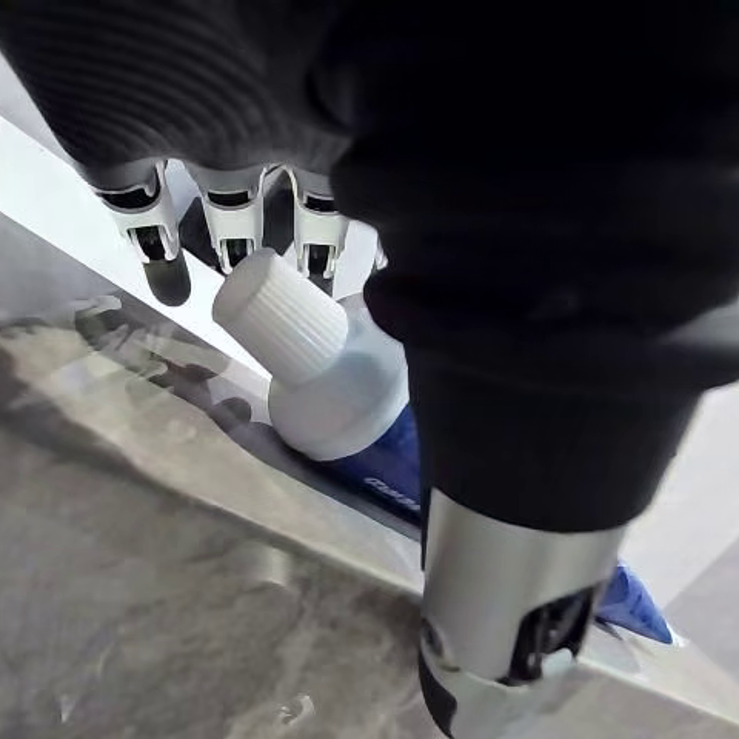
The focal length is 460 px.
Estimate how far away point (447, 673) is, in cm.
7.8
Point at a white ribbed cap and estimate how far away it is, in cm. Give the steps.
Pixel: (282, 319)
Edges: (233, 270), (330, 364)
Apparent size = sqrt((330 - 233)^2 + (364 - 270)^2) = 135 px
Physical size ≈ 3.4 cm
Depth = focal length * physical size / apparent size = 460 * 3.4 / 135 = 11.6 cm
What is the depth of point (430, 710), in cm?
8.8
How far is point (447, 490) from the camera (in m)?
0.066
